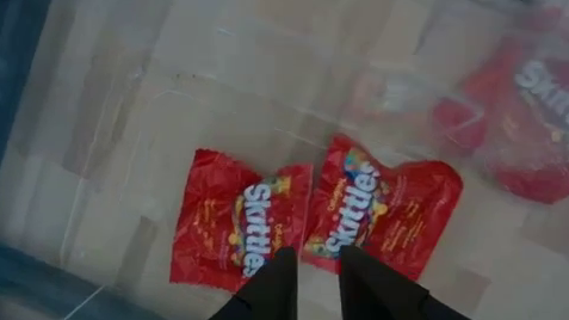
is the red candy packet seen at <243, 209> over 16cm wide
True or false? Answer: False.
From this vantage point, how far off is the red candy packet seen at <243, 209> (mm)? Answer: 205mm.
